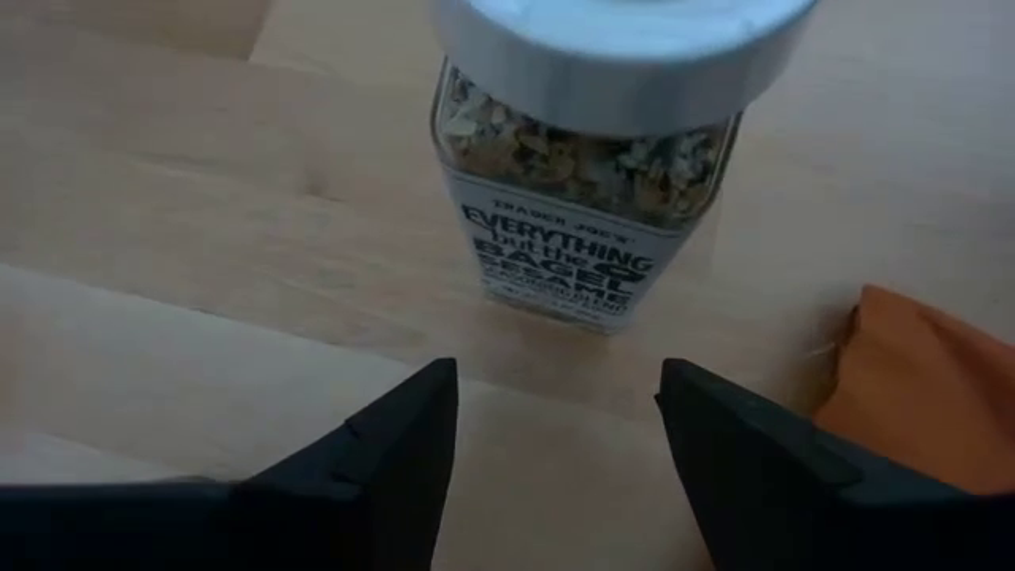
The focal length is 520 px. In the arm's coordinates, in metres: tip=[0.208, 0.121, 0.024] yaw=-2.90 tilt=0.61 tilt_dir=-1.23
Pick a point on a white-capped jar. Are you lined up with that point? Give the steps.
White-capped jar: pixel (587, 151)
Going straight down, the gripper lands at: (558, 384)
Gap right in the image ≈ 0.003 m
Gap up in the image ≈ 0.025 m
Image right, in the arm's axes = (cos(yaw), sin(yaw)) = (cos(-2.90), sin(-2.90)) = (-0.971, -0.239)
Image up, in the arm's axes = (-sin(yaw), cos(yaw)) = (0.239, -0.971)
Move = gap right × image right + gap up × image up = 0.003 × (-0.971, -0.239) + 0.025 × (0.239, -0.971) = (0.003, -0.025) m
Goal = tip + move = (0.208, 0.121) + (0.003, -0.025) = (0.211, 0.096) m
Distance to move = √(0.003² + (-0.025)²) = 0.025 m
Lined up (within 0.02 m)? 0.025 ≥ 0.02, so no
